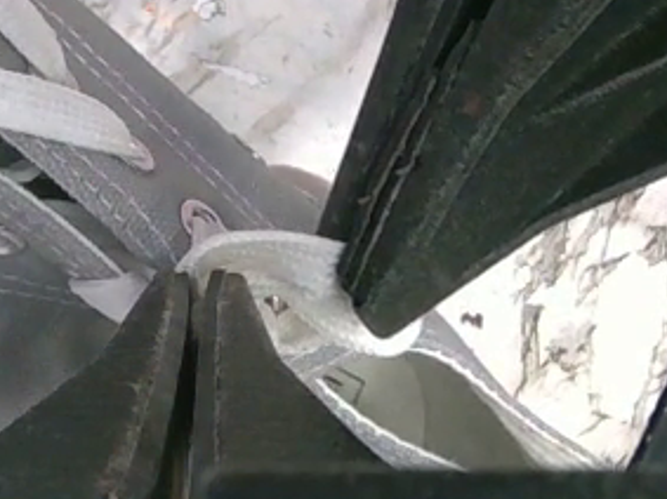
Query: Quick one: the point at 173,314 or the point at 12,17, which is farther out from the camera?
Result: point at 12,17
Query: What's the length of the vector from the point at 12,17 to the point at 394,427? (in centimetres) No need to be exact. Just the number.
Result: 10
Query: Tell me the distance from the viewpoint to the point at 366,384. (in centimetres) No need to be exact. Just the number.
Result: 18
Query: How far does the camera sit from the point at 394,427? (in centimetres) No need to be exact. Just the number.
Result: 19
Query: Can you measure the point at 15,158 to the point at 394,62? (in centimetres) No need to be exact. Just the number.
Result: 6
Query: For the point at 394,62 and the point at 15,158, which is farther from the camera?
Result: point at 15,158
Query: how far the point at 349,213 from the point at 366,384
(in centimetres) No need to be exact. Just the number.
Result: 5
